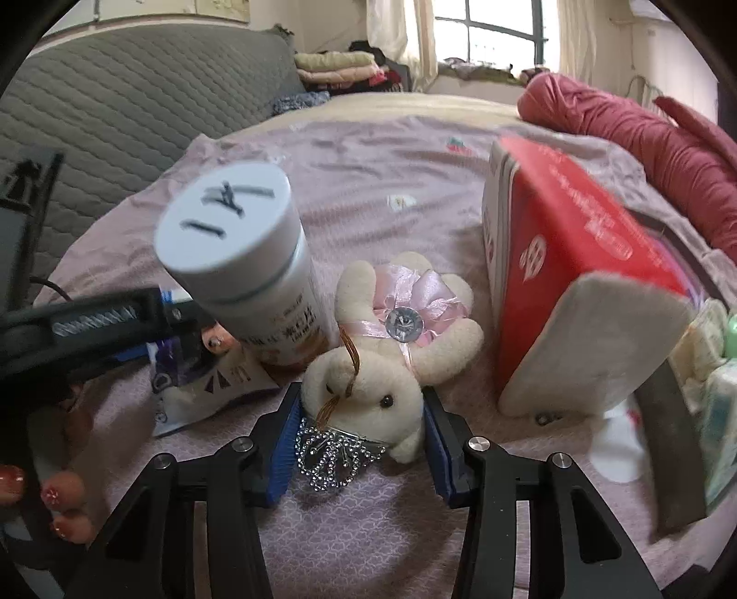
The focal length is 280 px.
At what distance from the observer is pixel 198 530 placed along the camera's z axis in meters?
0.08

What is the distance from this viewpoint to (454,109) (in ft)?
2.61

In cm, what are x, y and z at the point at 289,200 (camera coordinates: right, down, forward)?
(-2.1, -3.3, 7.5)

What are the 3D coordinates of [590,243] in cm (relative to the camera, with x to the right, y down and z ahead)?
(7.5, -2.4, 7.0)

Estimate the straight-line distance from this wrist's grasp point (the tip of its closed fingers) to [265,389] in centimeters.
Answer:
5.2

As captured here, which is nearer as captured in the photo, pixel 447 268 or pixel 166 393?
pixel 166 393

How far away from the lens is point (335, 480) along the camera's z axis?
96 mm

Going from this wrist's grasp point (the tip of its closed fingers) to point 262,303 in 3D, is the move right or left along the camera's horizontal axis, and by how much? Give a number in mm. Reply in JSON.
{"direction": "left", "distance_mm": 34}

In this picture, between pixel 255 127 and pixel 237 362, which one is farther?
pixel 255 127

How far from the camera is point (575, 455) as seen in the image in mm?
96

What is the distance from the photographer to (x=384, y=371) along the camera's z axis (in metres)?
0.09

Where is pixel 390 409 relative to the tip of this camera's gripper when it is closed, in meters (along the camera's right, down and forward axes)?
(0.008, -0.005, -0.037)

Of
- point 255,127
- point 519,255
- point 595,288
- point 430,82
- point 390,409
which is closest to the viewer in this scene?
point 595,288

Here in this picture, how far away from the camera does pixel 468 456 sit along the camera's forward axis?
71 millimetres

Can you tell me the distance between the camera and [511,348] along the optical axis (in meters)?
0.11

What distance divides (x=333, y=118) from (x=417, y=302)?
2.562 feet

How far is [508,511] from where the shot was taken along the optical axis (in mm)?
48

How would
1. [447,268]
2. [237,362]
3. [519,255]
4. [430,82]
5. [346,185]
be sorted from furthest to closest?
[430,82] → [346,185] → [447,268] → [237,362] → [519,255]

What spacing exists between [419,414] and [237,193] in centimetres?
9.6

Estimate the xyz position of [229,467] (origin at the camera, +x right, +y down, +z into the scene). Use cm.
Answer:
(-3.7, 4.1, 6.3)

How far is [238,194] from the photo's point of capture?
3.00 inches

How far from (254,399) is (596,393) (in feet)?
0.55

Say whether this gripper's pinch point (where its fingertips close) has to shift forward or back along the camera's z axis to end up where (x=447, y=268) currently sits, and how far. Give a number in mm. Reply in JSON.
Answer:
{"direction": "forward", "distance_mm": 65}

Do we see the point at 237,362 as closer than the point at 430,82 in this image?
Yes

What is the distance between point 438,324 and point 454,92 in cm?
296.7

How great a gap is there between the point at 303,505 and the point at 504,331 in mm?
118

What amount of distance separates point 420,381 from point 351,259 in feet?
0.41
